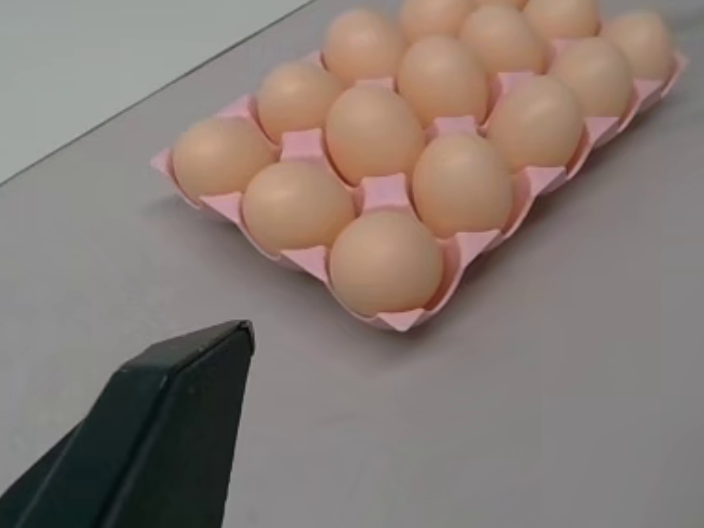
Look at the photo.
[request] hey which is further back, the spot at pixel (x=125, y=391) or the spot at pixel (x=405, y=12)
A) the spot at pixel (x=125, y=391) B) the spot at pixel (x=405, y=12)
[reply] B) the spot at pixel (x=405, y=12)
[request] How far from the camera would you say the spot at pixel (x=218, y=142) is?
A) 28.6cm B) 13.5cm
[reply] A) 28.6cm
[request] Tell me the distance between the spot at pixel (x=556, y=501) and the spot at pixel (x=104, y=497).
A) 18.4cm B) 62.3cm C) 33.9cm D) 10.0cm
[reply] A) 18.4cm
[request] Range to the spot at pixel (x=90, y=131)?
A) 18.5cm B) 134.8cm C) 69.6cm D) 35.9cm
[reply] D) 35.9cm
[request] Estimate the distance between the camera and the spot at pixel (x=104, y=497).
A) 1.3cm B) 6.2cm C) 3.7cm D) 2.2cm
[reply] B) 6.2cm
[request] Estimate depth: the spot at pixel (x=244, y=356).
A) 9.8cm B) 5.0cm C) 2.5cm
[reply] A) 9.8cm
